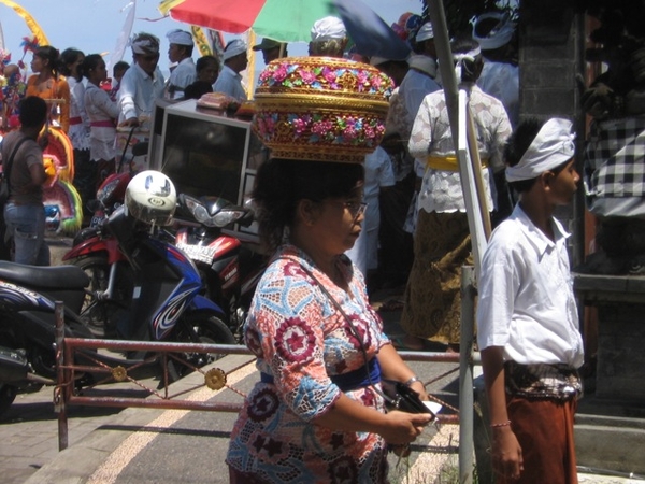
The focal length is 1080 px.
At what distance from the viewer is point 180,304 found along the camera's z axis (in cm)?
680

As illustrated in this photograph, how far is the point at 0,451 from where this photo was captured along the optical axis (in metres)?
6.00

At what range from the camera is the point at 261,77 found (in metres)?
2.83

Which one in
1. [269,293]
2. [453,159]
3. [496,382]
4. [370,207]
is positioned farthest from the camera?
[370,207]

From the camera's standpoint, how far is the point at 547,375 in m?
3.22

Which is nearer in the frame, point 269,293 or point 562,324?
point 269,293

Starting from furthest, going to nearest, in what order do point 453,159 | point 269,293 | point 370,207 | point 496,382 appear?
point 370,207 > point 453,159 > point 496,382 > point 269,293

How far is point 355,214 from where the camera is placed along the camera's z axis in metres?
2.78

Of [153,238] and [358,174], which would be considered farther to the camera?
[153,238]

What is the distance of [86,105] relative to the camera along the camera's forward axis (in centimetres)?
1280

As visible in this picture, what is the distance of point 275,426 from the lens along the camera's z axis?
8.87ft

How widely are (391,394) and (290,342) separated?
1.14 feet

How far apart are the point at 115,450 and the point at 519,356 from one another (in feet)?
8.84

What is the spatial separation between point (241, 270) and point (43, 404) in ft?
5.44

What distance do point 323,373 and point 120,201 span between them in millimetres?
6210

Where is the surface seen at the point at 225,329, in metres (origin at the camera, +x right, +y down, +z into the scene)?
(-0.63, 0.56, 6.95)

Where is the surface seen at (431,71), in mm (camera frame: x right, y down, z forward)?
(783, -1222, 7727)

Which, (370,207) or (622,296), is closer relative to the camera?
(622,296)

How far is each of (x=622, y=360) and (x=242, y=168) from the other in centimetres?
449

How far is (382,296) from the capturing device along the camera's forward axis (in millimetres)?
9227

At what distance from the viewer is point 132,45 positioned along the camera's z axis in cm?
1167

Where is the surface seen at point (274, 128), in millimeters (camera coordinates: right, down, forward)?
(-122, -290, 2756)

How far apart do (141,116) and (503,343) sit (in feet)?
26.7
